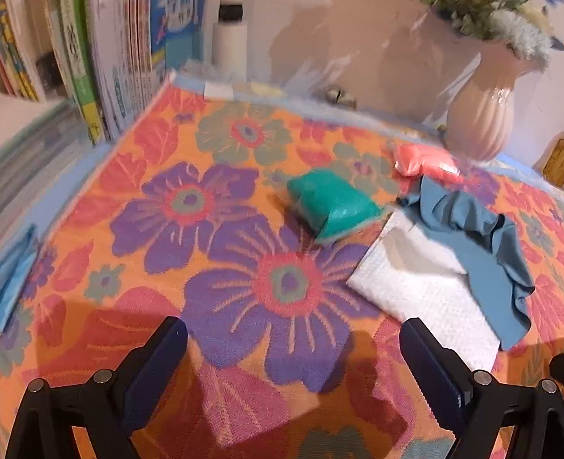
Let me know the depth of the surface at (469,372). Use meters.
~0.062 meters

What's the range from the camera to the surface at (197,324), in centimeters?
~12.5 centimeters

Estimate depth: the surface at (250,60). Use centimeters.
~36.4 centimeters

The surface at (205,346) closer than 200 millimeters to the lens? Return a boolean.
true

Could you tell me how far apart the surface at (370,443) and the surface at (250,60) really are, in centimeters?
~46.0 centimeters

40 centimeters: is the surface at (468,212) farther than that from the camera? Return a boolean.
false

